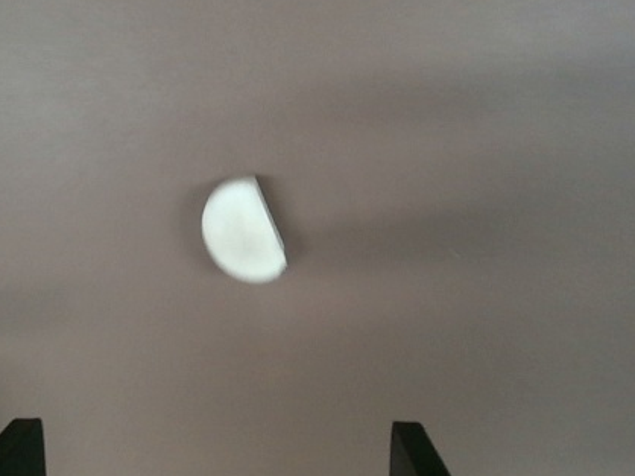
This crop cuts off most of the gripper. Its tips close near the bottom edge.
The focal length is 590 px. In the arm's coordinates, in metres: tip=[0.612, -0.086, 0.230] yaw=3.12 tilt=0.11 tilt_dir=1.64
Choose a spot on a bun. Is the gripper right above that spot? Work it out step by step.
Bun: pixel (243, 231)
Where the gripper would land: (233, 271)
Error right in the picture ≈ 0.006 m
Error up in the picture ≈ 0.025 m
Picture right, in the arm's axes = (cos(yaw), sin(yaw)) = (cos(3.12), sin(3.12)) = (-1.000, 0.022)
Picture up, in the arm's axes = (-sin(yaw), cos(yaw)) = (-0.022, -1.000)
Move = error right × picture right + error up × picture up = 0.006 × (-1.000, 0.022) + 0.025 × (-0.022, -1.000) = (-0.007, -0.025) m
Target = tip + move = (0.612, -0.086) + (-0.007, -0.025) = (0.605, -0.111) m
Length of the move = √((-0.007)² + (-0.025)²) = 0.026 m
Lined up (within 0.02 m)? 0.026 ≥ 0.02, so no
